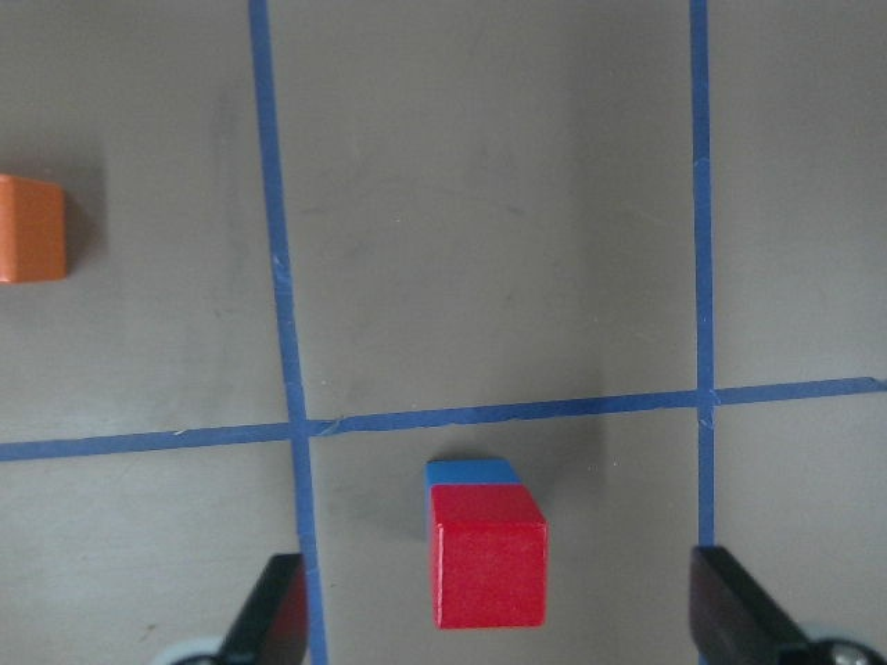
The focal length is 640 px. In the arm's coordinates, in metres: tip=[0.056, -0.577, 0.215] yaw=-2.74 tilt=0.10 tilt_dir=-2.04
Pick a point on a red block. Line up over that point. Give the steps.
Red block: pixel (488, 527)
Spot straight below the gripper: (441, 416)
Offset right in the picture ~ 0.013 m
Offset up in the picture ~ -0.029 m
Picture right, in the arm's axes = (cos(yaw), sin(yaw)) = (cos(-2.74), sin(-2.74)) = (-0.920, -0.391)
Picture up, in the arm's axes = (-sin(yaw), cos(yaw)) = (0.391, -0.920)
Move = offset right * picture right + offset up * picture up = 0.013 * (-0.920, -0.391) + (-0.029) * (0.391, -0.920) = (-0.023, 0.022) m
New position = tip + move = (0.056, -0.577) + (-0.023, 0.022) = (0.033, -0.555) m
Length of the move = sqrt((-0.023)**2 + 0.022**2) = 0.032 m
Lined up already (within 0.02 m)? 0.032 >= 0.02, so no
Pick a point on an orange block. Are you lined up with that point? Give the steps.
Orange block: pixel (32, 204)
Spot straight below the gripper: (441, 416)
Offset right in the picture ~ -0.197 m
Offset up in the picture ~ 0.117 m
Picture right, in the arm's axes = (cos(yaw), sin(yaw)) = (cos(-2.74), sin(-2.74)) = (-0.920, -0.391)
Picture up, in the arm's axes = (-sin(yaw), cos(yaw)) = (0.391, -0.920)
Move = offset right * picture right + offset up * picture up = -0.197 * (-0.920, -0.391) + 0.117 * (0.391, -0.920) = (0.227, -0.031) m
New position = tip + move = (0.056, -0.577) + (0.227, -0.031) = (0.283, -0.608) m
Length of the move = sqrt(0.227**2 + (-0.031)**2) = 0.229 m
Lined up (within 0.02 m)? 0.229 >= 0.02, so no
